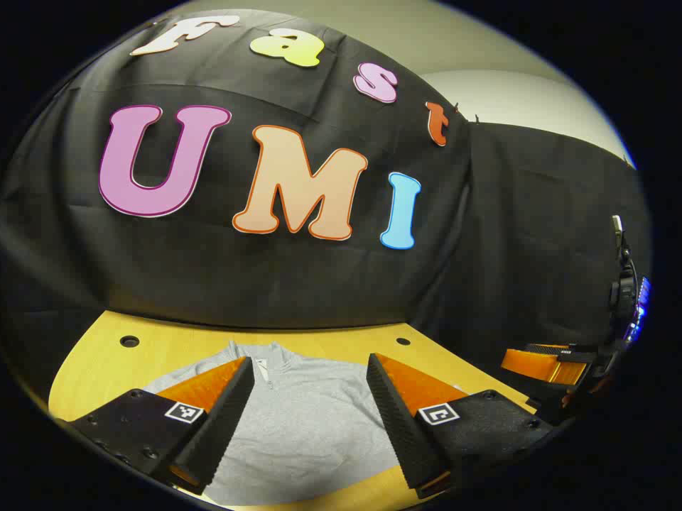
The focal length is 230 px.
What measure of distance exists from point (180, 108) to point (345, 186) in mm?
472

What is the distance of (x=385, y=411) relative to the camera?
0.094 m

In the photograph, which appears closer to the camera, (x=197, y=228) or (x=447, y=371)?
(x=197, y=228)

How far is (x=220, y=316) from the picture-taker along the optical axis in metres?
0.502

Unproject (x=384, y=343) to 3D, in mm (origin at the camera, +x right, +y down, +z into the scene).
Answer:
(143, 311, 655)

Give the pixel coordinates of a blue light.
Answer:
(642,294)

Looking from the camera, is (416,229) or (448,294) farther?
(448,294)

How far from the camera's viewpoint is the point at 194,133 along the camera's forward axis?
344 mm

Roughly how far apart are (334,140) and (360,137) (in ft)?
0.273

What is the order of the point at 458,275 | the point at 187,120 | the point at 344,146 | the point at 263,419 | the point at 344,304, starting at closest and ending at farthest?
1. the point at 263,419
2. the point at 187,120
3. the point at 344,146
4. the point at 344,304
5. the point at 458,275

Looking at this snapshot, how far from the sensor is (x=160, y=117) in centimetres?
29.1

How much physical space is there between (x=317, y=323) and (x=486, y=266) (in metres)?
0.679

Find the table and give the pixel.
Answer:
(101, 369)

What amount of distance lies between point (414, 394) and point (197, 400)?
4.22 inches

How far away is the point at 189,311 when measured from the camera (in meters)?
0.459

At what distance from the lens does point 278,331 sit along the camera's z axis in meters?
0.598

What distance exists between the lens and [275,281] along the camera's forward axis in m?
0.545

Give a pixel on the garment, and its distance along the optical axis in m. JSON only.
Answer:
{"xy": [303, 426], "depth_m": 0.278}

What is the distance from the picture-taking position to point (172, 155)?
34.1 centimetres

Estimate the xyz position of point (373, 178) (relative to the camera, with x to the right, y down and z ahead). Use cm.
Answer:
(9.4, -24.1, 59.4)
